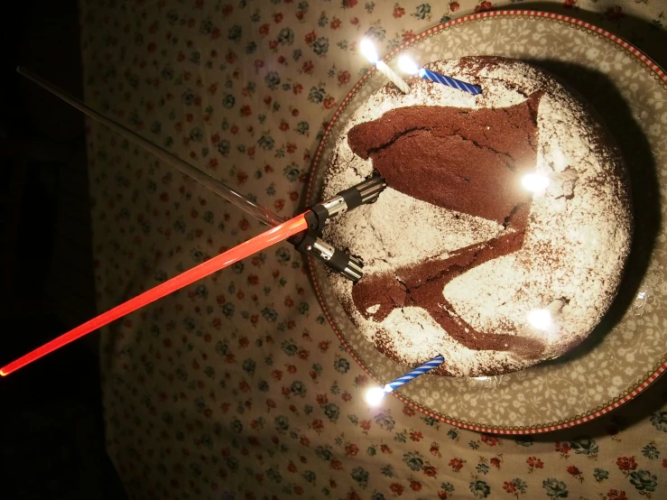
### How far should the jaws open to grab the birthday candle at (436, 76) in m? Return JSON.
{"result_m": 0.006}

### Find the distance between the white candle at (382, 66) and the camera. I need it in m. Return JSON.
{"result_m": 0.384}

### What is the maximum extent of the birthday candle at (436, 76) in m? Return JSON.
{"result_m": 0.063}

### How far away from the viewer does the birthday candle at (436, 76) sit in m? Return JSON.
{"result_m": 0.395}

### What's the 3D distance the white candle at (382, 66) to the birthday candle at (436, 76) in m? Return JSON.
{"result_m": 0.041}

